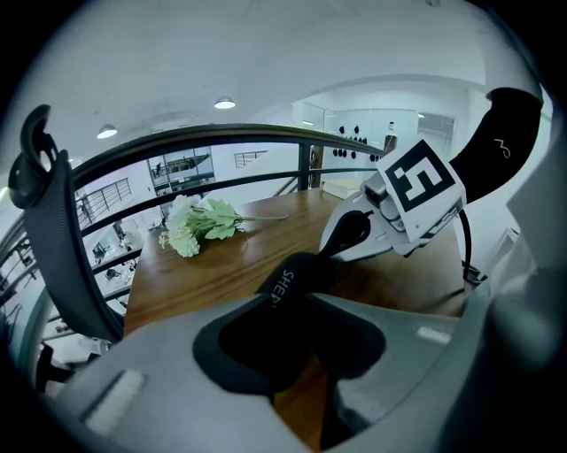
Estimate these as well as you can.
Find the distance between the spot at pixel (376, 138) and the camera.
9.0 feet
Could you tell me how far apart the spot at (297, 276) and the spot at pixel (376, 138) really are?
14.2 feet
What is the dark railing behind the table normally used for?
Keeping people from falling over the edge.
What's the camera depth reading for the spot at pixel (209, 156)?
13.9 feet
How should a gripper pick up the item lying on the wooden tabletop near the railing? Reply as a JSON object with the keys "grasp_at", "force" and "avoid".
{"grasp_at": "the stem", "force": "gentle", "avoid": "crushing the petals and leaves"}
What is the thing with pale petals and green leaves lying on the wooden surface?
It is a bunch of flowers, possibly artificial.
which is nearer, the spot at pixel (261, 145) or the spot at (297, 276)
the spot at (297, 276)
